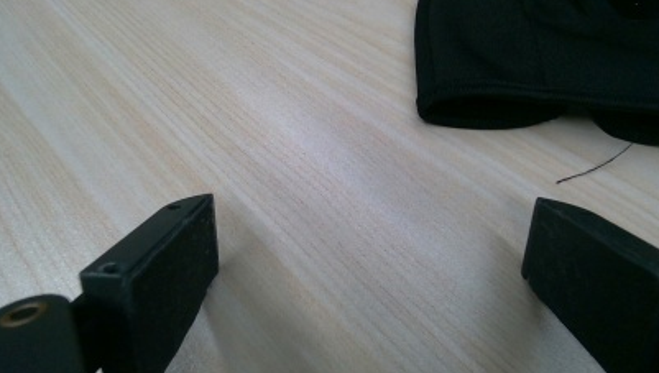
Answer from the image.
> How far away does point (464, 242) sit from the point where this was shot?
Roughly 0.106 m
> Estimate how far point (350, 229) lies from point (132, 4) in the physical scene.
Roughly 0.142 m
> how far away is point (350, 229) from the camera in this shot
Roughly 0.108 m
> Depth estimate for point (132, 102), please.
Roughly 0.132 m
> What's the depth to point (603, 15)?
Roughly 0.132 m
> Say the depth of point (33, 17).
Roughly 0.155 m
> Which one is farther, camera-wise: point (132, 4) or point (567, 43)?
Point (132, 4)
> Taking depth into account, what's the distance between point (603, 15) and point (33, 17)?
Roughly 0.232 m
